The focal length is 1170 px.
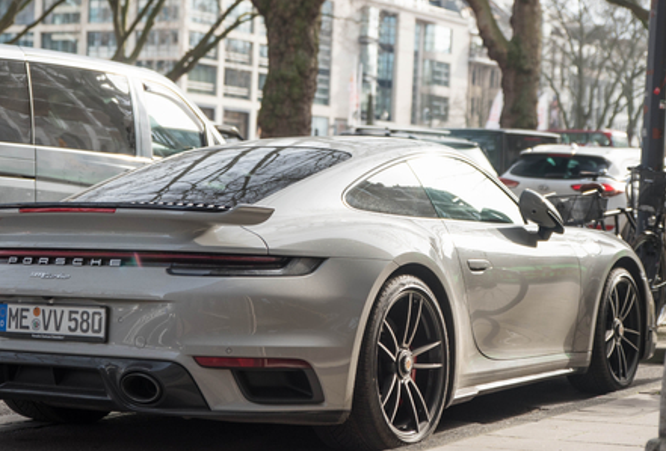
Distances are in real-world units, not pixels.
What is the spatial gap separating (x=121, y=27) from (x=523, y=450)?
2897 cm

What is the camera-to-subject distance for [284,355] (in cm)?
429

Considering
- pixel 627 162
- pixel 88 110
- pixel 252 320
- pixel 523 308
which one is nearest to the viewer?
pixel 252 320

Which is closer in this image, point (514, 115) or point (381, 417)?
point (381, 417)

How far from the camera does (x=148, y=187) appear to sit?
16.6ft

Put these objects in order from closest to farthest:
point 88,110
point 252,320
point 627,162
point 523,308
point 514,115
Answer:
point 252,320 → point 523,308 → point 88,110 → point 627,162 → point 514,115

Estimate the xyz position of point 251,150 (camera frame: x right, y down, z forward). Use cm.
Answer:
(-38, -35, 547)

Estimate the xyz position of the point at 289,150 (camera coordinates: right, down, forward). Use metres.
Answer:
(-0.20, -0.35, 5.39)

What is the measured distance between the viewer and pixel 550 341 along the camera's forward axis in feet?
19.8

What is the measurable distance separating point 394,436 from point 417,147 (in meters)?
1.53

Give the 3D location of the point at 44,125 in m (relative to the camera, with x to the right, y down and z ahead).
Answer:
(-2.03, -0.70, 8.11)

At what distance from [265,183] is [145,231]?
682mm

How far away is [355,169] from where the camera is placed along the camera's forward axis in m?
5.13

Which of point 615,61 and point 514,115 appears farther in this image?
point 615,61

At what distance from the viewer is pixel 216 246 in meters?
4.29

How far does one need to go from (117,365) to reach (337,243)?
0.96 metres

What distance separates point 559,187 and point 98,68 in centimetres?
921

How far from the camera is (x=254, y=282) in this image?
4264mm

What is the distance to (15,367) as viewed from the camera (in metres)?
4.55

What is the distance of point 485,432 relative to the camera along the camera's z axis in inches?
211

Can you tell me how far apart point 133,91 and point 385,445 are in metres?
4.85

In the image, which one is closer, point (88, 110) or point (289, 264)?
point (289, 264)

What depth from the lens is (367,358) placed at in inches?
180
